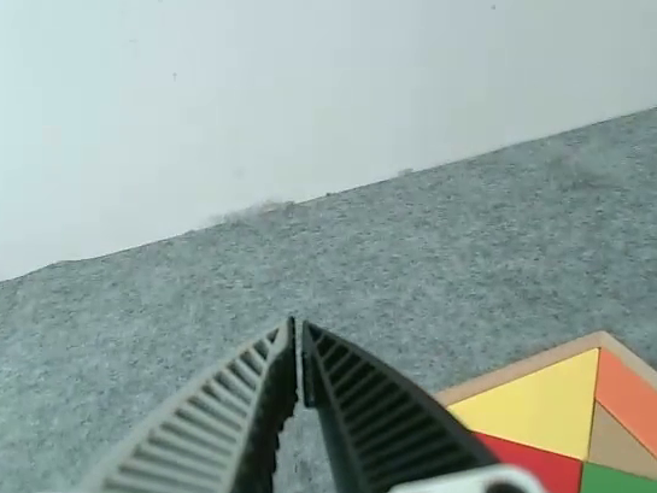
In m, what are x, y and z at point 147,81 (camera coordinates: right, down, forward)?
(-0.138, -0.127, 0.422)

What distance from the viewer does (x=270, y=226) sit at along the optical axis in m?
0.44

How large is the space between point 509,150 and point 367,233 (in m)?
0.17

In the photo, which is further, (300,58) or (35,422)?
(300,58)

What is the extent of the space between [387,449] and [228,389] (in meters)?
0.03

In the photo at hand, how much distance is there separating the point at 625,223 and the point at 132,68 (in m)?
0.38

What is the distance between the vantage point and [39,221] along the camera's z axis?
46.5cm

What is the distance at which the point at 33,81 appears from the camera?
40.4cm

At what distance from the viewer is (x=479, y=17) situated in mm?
456

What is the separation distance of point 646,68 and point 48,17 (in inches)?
20.55

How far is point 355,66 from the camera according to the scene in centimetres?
45.3

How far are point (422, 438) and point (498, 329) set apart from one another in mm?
264

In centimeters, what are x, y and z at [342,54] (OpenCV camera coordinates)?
(1.2, -15.7, 44.5)

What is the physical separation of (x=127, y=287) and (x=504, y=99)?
1.202 ft

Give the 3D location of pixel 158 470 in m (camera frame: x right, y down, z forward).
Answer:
(-0.024, 0.032, 0.081)

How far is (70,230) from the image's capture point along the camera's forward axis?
475 mm

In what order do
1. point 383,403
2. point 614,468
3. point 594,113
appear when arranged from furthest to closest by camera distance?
point 594,113 > point 614,468 > point 383,403

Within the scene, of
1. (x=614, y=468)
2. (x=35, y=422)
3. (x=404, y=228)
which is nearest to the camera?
(x=614, y=468)

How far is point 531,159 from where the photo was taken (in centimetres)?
47.1

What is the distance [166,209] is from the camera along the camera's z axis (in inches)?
19.15

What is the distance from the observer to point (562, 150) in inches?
18.81

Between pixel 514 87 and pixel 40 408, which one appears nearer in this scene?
pixel 40 408

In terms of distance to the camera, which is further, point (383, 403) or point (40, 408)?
point (40, 408)
